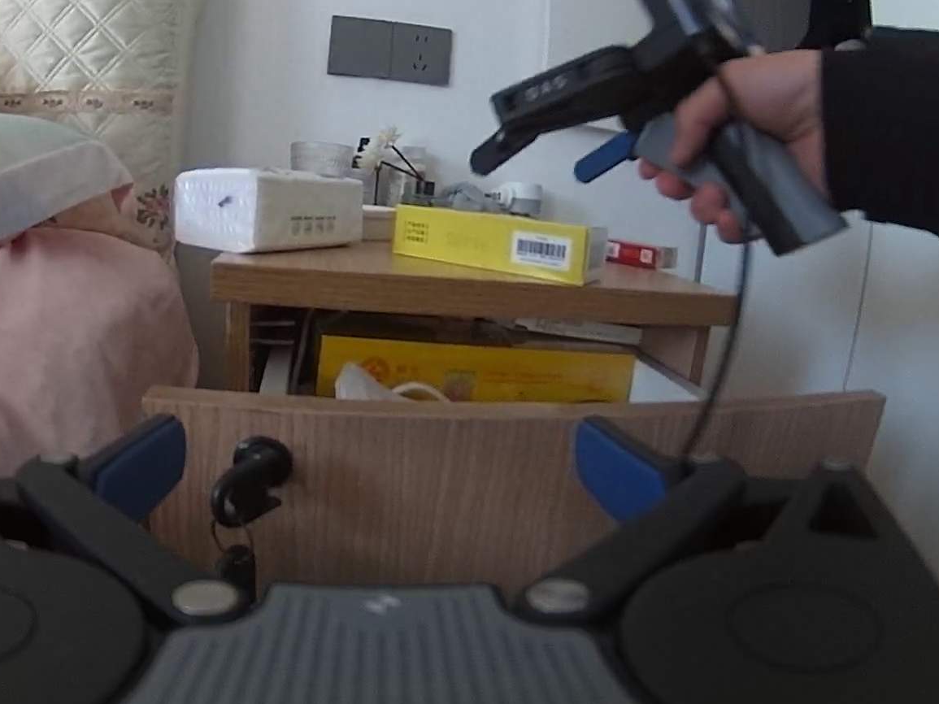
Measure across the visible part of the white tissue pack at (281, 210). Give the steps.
True span: about 15.5 cm
Edges: (173, 210), (362, 210)
Apparent span = 362 - 173 = 189 px
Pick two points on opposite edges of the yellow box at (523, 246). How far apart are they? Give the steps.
True span: about 16.6 cm
Edges: (394, 227), (603, 259)
Apparent span = sqrt((603 - 394)^2 + (259 - 227)^2) = 211 px
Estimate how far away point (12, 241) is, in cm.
39.2
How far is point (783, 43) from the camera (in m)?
0.855
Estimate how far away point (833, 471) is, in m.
0.076
